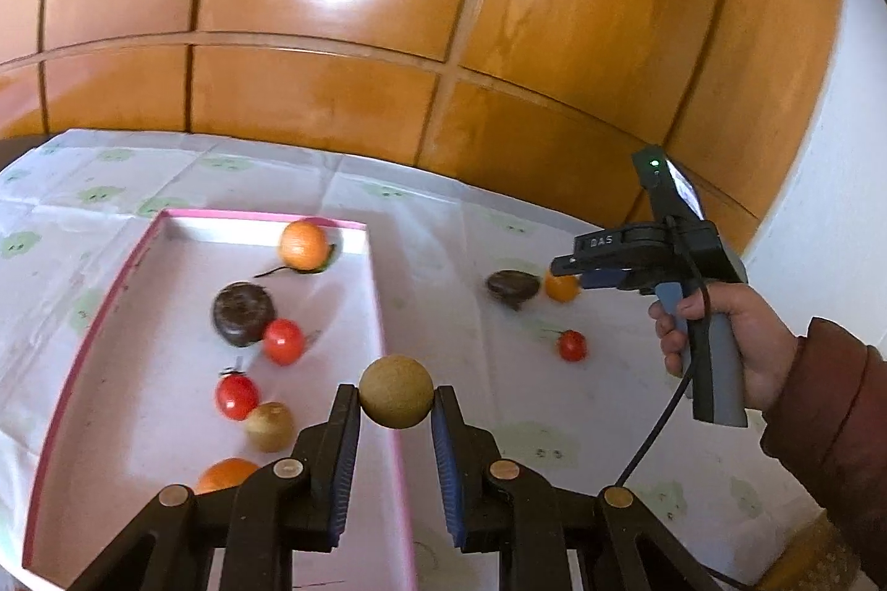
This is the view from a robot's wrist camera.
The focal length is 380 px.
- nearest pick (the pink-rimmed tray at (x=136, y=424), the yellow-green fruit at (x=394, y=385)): the yellow-green fruit
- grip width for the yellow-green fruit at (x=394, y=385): 0.9 inches
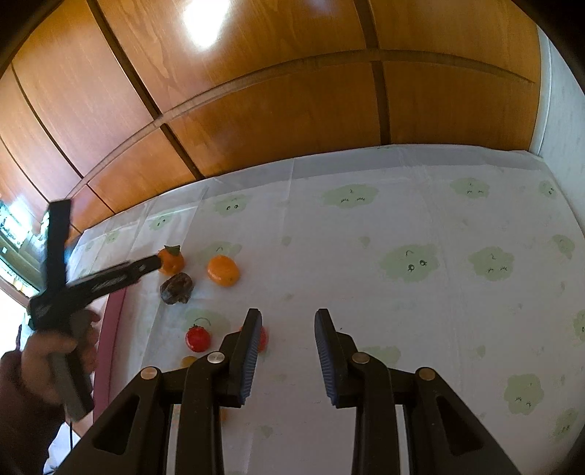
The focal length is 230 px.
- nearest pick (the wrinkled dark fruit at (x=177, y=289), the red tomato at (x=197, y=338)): the red tomato
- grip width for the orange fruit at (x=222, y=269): 1.6 inches
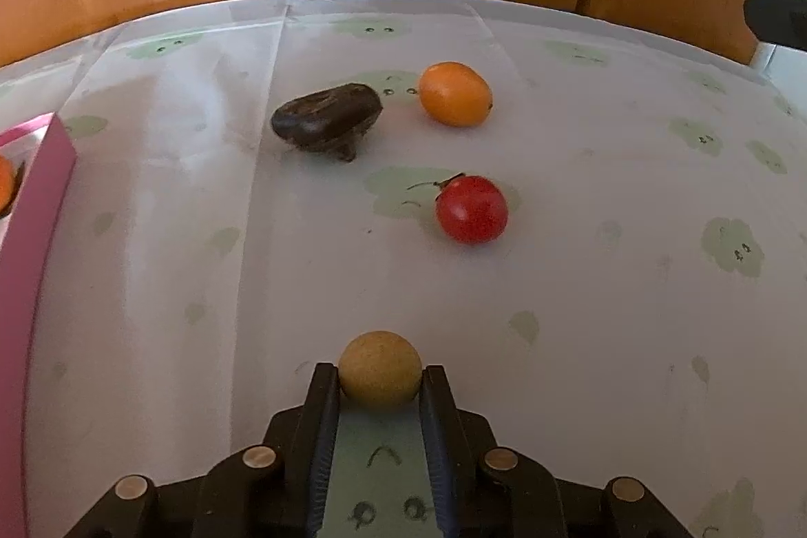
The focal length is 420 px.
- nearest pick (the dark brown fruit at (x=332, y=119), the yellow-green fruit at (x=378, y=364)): the yellow-green fruit
